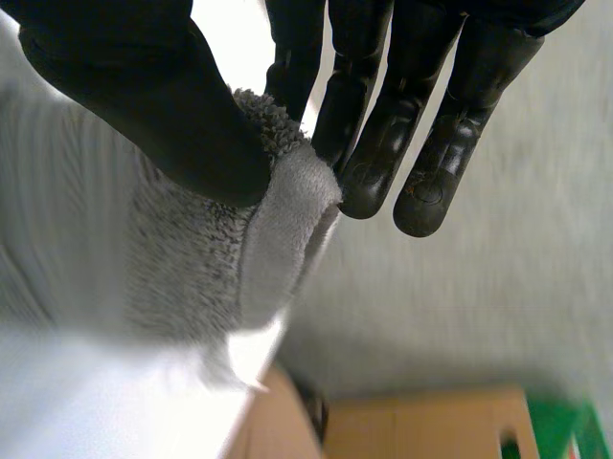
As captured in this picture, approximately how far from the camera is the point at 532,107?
547 mm

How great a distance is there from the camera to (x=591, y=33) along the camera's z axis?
1.602ft

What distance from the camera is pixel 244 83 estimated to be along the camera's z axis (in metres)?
0.511

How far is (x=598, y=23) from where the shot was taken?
0.481 meters

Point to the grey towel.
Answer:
(202, 259)
